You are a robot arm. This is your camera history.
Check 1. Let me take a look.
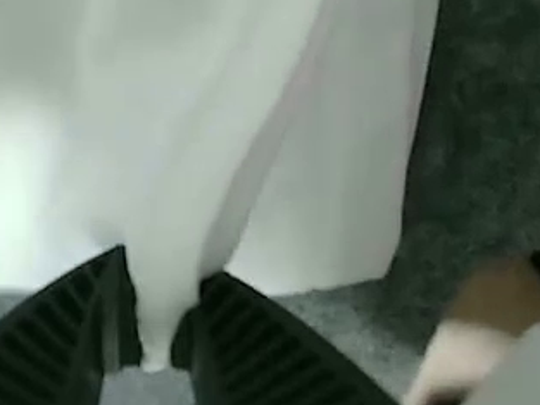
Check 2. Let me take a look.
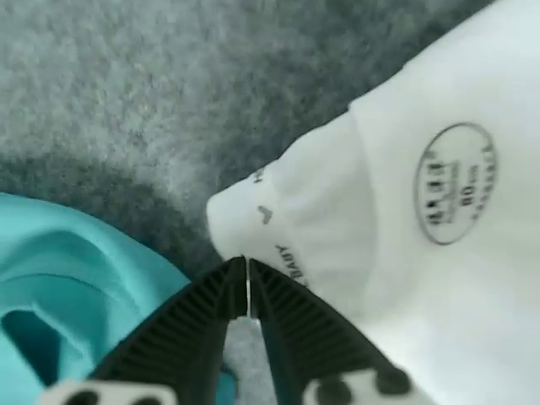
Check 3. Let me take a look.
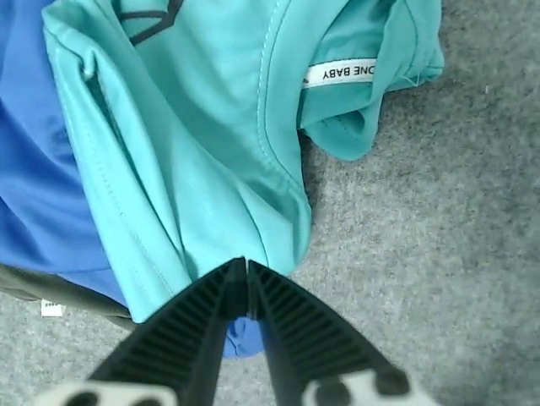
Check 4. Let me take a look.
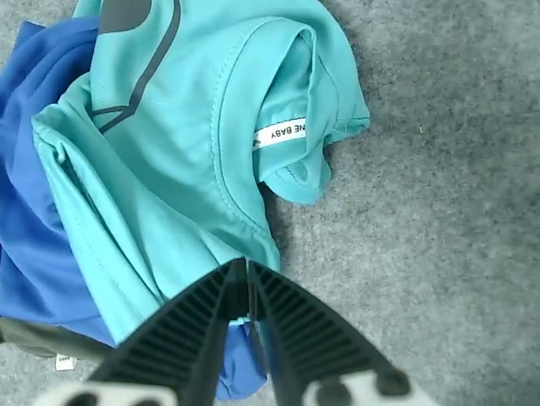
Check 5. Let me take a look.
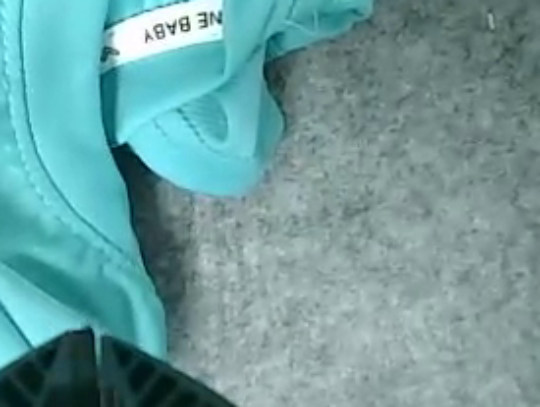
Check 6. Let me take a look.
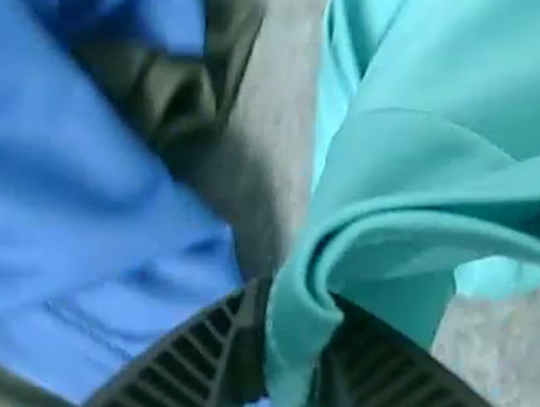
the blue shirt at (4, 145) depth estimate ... 9.3 inches.
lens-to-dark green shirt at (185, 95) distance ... 10.7 inches.
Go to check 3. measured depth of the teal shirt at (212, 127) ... 6.1 inches.
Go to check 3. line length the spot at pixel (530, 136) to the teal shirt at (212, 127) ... 6.4 inches.
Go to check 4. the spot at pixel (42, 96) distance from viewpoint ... 6.9 inches.
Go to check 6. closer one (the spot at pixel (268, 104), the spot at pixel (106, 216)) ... The spot at pixel (106, 216).
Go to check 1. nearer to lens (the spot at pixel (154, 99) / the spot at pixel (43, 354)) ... The spot at pixel (43, 354).
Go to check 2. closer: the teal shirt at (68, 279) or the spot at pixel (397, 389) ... The spot at pixel (397, 389).
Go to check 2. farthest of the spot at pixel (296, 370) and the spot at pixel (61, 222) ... The spot at pixel (61, 222).
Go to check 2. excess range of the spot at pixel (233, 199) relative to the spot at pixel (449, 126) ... 0.8 inches.
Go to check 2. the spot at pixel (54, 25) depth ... 5.6 inches.
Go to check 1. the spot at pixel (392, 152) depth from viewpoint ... 6.4 inches.
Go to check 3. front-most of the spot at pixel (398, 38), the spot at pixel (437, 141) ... The spot at pixel (398, 38).
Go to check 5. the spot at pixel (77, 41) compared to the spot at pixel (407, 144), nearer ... The spot at pixel (77, 41).
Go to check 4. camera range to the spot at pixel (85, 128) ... 6.3 inches.
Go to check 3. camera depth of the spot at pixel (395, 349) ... 9.0 inches.
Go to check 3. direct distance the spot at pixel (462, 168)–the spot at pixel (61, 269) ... 8.0 inches.
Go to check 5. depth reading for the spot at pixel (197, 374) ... 9.4 inches.
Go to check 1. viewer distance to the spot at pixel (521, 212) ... 6.6 inches.
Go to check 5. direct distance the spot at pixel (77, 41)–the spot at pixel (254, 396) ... 4.1 inches.
